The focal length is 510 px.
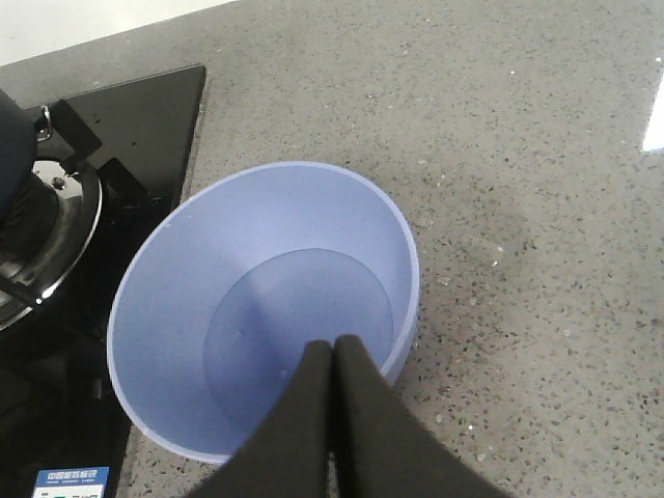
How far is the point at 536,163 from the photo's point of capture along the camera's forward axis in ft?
1.033

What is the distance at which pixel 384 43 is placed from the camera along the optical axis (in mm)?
423

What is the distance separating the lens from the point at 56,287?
1.152 ft

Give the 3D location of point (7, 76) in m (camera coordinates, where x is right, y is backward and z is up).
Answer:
(-0.365, -0.569, 0.180)

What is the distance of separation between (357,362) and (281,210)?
19.3 centimetres

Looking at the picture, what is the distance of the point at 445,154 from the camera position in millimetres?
338

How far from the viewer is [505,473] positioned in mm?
228

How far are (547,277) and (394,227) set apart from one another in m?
0.097

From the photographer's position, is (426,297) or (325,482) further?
(426,297)

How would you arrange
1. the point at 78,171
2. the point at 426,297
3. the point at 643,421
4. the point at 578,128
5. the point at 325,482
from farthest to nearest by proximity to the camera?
the point at 78,171 > the point at 578,128 > the point at 426,297 > the point at 643,421 > the point at 325,482

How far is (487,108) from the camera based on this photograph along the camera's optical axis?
35.1cm

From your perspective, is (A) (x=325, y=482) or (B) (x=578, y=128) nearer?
(A) (x=325, y=482)

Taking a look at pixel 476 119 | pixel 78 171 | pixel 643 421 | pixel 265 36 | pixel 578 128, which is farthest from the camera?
pixel 265 36

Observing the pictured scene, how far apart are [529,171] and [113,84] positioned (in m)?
0.393

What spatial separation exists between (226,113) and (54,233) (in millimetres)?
161

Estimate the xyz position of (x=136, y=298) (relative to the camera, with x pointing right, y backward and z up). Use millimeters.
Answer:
(-96, -246, -29)

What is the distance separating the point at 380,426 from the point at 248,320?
22.0 centimetres

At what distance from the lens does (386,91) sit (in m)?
0.389

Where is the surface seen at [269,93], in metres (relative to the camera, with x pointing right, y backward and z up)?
(-0.056, -0.427, 0.121)

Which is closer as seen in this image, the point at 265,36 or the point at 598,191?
the point at 598,191

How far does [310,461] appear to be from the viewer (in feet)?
0.225

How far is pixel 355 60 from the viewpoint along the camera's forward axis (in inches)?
16.51

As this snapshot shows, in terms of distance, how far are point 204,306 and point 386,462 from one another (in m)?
0.228
